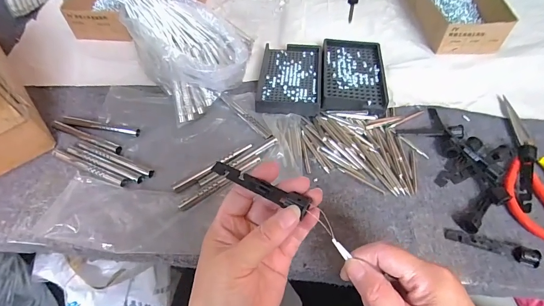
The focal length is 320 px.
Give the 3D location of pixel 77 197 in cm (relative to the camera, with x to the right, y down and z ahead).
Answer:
(-21.7, 5.0, 35.3)

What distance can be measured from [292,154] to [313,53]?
0.19 metres

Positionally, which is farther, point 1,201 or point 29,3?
point 29,3

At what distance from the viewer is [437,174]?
0.39 metres

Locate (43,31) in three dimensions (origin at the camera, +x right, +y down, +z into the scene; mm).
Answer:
(-418, -223, 577)

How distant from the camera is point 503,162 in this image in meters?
0.39

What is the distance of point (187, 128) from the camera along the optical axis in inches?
17.18

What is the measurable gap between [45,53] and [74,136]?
22.1 cm

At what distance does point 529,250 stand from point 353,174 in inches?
7.51

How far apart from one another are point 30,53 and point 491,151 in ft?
2.37

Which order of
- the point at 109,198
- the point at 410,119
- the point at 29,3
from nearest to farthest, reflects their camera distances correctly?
the point at 109,198, the point at 410,119, the point at 29,3

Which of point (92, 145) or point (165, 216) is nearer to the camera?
point (165, 216)

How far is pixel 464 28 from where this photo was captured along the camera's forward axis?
48.7 centimetres

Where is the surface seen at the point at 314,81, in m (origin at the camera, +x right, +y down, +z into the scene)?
(0.062, -0.105, 0.463)

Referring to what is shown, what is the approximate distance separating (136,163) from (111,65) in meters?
0.23

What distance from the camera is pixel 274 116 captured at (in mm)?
437

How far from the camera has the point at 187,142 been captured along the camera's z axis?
423 mm

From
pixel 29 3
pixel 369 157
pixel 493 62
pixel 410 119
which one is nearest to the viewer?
pixel 369 157

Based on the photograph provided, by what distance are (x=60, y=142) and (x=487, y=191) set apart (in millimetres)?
541

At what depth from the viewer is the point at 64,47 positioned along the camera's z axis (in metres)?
0.55

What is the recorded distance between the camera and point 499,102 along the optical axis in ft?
1.51

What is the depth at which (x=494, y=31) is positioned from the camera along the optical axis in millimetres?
492

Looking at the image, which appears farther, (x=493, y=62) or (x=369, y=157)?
(x=493, y=62)
